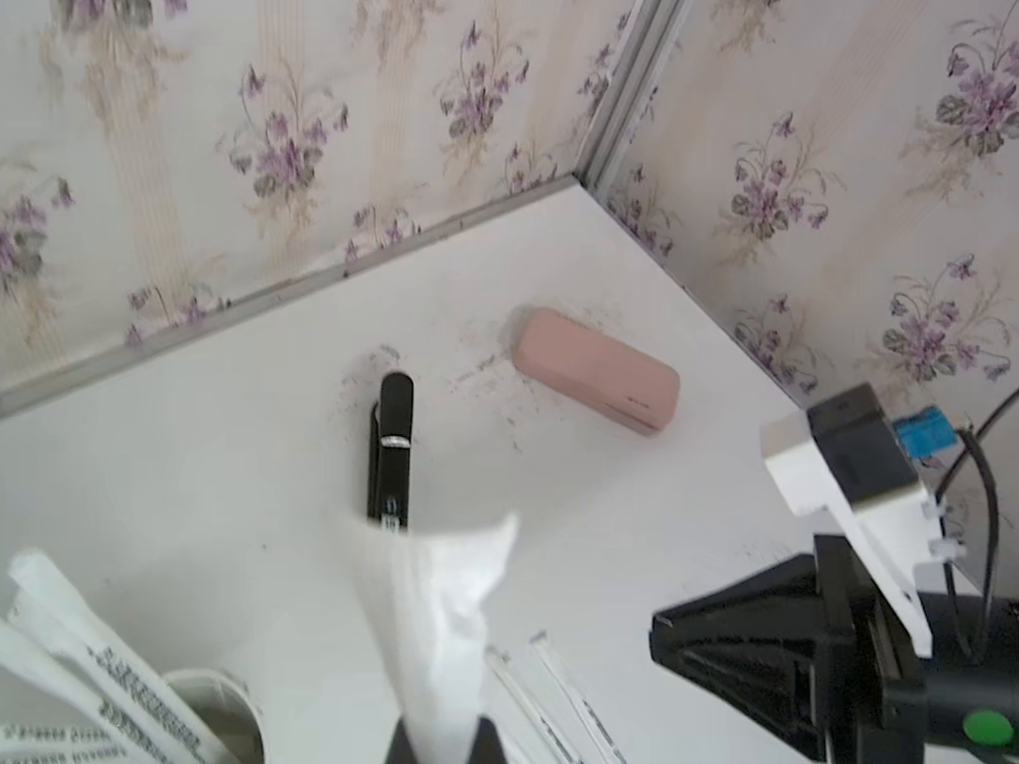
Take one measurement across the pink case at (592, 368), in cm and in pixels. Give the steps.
Physical size ≈ 16.4 cm
Edges: (521, 333), (675, 410)
Size in the image = sqrt((675 - 521)^2 + (410 - 333)^2) = 172 px
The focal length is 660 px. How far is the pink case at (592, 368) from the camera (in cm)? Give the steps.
Depth = focal length * physical size / size in the image = 660 * 16.4 / 172 = 62.9 cm
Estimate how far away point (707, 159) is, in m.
0.772
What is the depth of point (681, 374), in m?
0.708
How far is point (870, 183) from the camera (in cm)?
64.7
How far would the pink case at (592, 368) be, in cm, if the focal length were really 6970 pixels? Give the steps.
Depth = focal length * physical size / size in the image = 6970 * 16.4 / 172 = 664.6 cm
